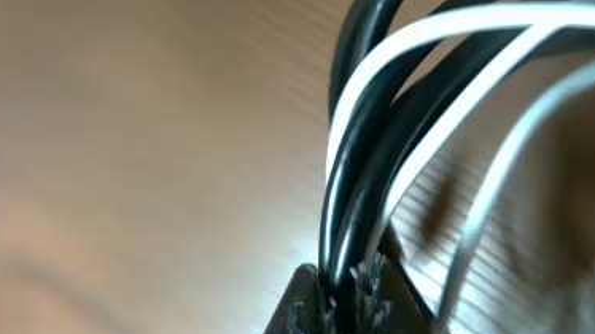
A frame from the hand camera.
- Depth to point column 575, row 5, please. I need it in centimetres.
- 8.4 centimetres from the camera.
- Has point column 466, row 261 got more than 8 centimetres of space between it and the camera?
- yes
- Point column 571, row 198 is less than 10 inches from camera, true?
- yes
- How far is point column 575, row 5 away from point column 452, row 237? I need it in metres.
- My estimate is 0.081 metres.
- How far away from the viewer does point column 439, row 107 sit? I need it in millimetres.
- The depth is 96 millimetres.
